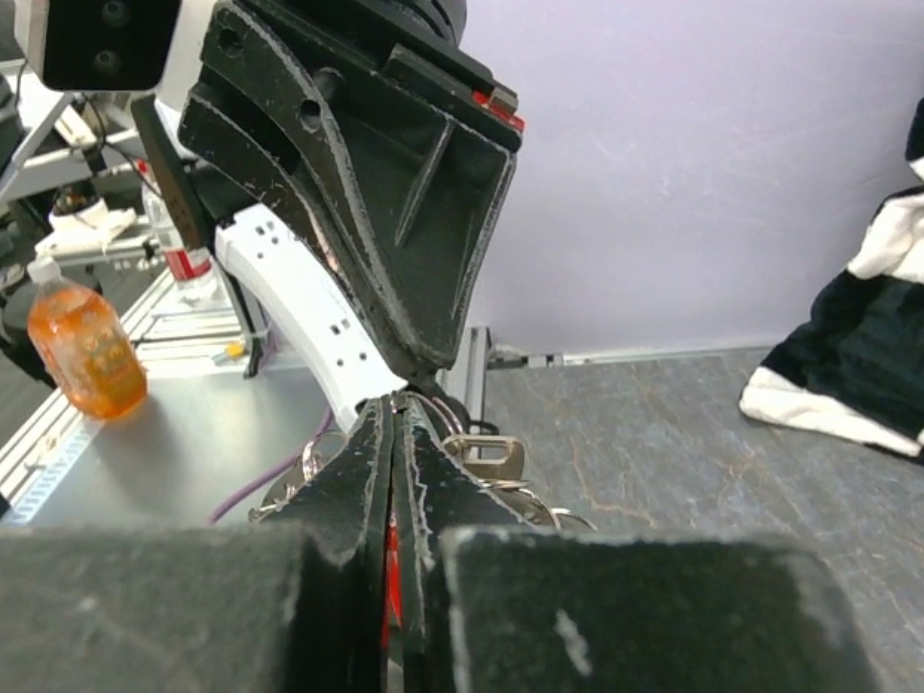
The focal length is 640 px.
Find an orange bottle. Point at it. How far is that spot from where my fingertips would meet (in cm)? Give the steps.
Where the fingertips would meet: pixel (394, 410), depth ~ 15.0 cm
Orange bottle: pixel (77, 335), depth ~ 72.0 cm
Ahead = object depth - fingertip depth = 72.0 - 15.0 = 57.0 cm
Right of the fingertips ~ -36.2 cm
Down from the fingertips ~ -2.0 cm
Straight-line distance = sqrt(ahead**2 + right**2 + down**2) = sqrt(57.0**2 + (-36.2)**2 + (-2.0)**2) = 67.6 cm
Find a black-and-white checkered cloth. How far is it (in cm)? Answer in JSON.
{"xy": [900, 374], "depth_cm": 53.1}
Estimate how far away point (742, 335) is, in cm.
75.6
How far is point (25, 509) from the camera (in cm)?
68.3
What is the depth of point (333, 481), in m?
0.09
